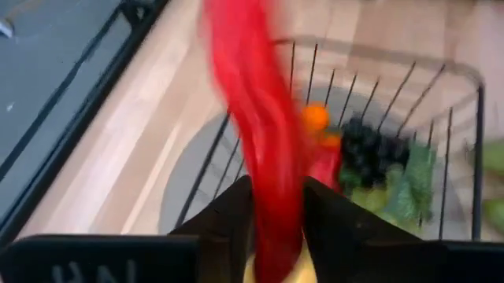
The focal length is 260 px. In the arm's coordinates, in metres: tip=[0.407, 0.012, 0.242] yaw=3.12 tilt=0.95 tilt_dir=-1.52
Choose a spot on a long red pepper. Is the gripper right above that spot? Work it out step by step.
Long red pepper: pixel (260, 149)
Spot straight below the gripper: (277, 188)
Gap right in the image ≈ -0.005 m
Gap up in the image ≈ 0.008 m
Image right, in the arm's axes = (cos(yaw), sin(yaw)) = (cos(3.12), sin(3.12)) = (-1.000, 0.022)
Image up, in the arm's axes = (-sin(yaw), cos(yaw)) = (-0.022, -1.000)
Move = gap right · image right + gap up · image up = -0.005 · (-1.000, 0.022) + 0.008 · (-0.022, -1.000) = (0.005, -0.008) m
Goal = tip + move = (0.407, 0.012) + (0.005, -0.008) = (0.412, 0.004) m
Distance to move = √(0.005² + (-0.008)²) = 0.009 m
Lined up (within 0.02 m)? 0.009 < 0.02, so yes
